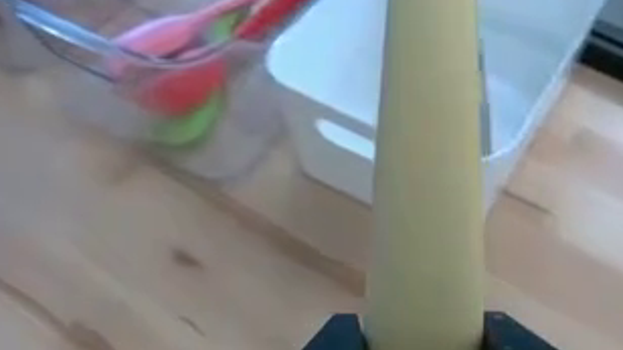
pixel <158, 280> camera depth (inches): 14.5
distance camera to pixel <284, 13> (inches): 19.6
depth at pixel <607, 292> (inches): 13.5
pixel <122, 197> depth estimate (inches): 16.0
